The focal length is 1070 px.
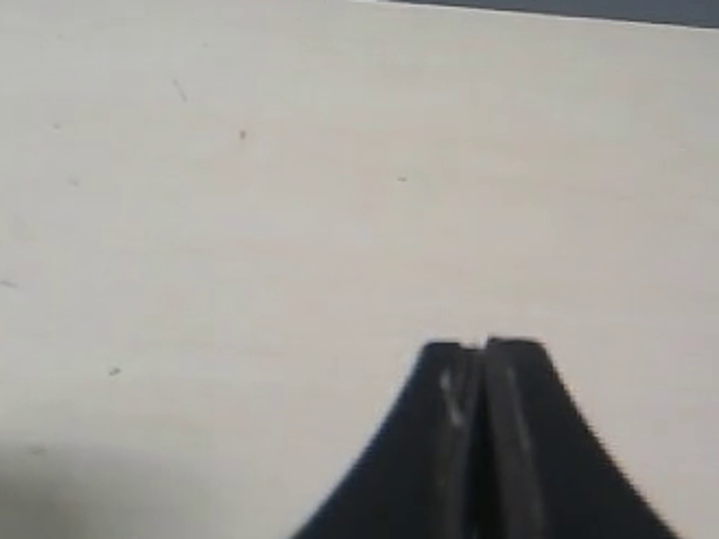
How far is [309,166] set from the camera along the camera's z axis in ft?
1.724

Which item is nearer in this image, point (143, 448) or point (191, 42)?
point (143, 448)

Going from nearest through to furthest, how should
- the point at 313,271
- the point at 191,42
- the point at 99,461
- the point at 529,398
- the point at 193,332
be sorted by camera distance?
the point at 529,398, the point at 99,461, the point at 193,332, the point at 313,271, the point at 191,42

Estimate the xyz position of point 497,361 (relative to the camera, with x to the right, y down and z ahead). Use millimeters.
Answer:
(14, 9, 110)

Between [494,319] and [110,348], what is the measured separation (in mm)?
147

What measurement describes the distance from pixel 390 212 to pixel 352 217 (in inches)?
0.68

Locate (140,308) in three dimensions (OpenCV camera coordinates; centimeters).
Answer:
(-8.4, 1.4, 44.1)

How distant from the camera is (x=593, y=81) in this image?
0.609 m

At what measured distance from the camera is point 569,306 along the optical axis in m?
0.449

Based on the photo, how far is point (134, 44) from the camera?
0.617 metres

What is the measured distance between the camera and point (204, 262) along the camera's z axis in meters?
0.464

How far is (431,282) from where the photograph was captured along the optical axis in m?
0.459

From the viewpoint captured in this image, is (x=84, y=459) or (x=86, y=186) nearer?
(x=84, y=459)

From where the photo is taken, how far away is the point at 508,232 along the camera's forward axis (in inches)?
19.22

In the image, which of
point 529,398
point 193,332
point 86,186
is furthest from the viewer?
point 86,186

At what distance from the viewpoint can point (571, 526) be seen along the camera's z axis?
81 millimetres

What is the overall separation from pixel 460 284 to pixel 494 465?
36.6 centimetres

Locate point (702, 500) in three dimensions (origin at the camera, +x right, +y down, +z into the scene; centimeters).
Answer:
(11.7, 7.9, 37.1)

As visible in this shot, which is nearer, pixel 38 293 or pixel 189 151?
pixel 38 293

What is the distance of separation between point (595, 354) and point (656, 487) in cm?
6.6

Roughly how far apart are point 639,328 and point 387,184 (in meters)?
0.143

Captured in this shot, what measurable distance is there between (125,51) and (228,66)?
0.190ft

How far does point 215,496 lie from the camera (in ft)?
1.213
